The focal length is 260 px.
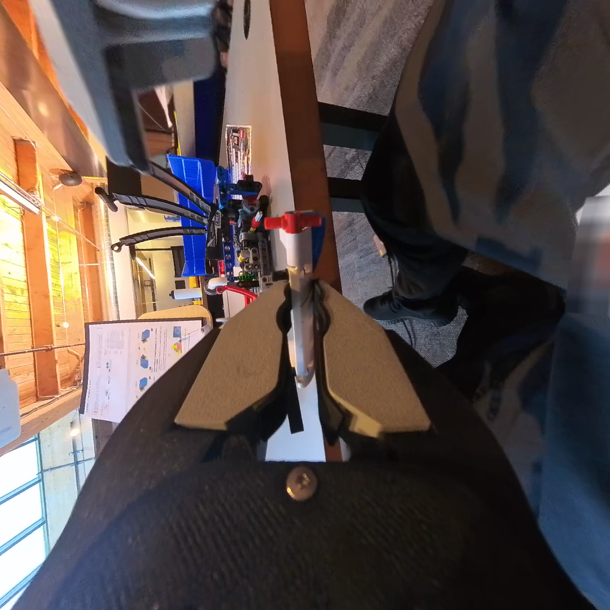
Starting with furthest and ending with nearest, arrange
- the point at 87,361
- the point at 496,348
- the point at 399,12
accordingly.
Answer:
the point at 399,12 → the point at 87,361 → the point at 496,348

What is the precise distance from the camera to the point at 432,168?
0.221m

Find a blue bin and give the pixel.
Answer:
[195, 185]

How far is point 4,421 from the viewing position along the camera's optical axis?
249.4 centimetres

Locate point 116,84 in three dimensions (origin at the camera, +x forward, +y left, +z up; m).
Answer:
(0.094, 0.069, 0.081)

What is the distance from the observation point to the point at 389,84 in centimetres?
97.4

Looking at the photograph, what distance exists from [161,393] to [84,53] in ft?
0.376

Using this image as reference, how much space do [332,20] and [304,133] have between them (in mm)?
1656

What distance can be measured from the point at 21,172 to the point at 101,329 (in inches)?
251.23

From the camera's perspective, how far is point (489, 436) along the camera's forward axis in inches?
2.42

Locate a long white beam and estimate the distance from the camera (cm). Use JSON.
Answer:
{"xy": [298, 316], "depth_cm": 13.1}

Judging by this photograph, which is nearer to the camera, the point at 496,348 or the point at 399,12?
the point at 496,348

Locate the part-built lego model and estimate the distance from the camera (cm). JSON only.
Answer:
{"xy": [244, 237], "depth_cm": 26.2}

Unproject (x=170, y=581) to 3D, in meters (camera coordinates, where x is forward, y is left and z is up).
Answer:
(0.039, 0.020, -0.042)

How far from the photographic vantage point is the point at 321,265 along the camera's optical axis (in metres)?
0.198

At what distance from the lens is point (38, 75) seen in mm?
3787

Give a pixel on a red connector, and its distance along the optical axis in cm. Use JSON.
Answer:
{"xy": [292, 221], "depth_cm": 11.3}

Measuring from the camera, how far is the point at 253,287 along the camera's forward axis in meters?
0.315

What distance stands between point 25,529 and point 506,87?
8158 mm

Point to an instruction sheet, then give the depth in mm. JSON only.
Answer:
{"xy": [138, 356], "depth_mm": 725}

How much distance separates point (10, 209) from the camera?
14.020 feet

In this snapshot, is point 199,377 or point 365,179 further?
point 365,179

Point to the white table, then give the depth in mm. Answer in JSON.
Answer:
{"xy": [257, 99], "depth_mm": 261}
